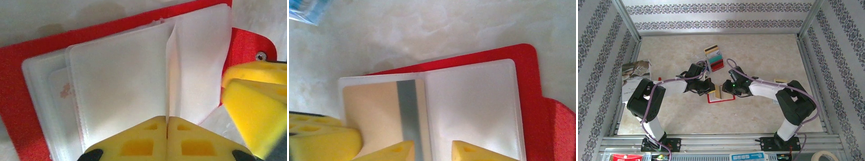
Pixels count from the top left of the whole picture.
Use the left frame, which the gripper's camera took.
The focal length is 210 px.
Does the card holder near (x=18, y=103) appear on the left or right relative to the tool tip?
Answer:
left
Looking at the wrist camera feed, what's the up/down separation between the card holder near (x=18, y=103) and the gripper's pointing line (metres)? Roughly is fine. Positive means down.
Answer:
-0.02
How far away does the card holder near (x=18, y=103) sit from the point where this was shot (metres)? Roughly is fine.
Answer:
0.08
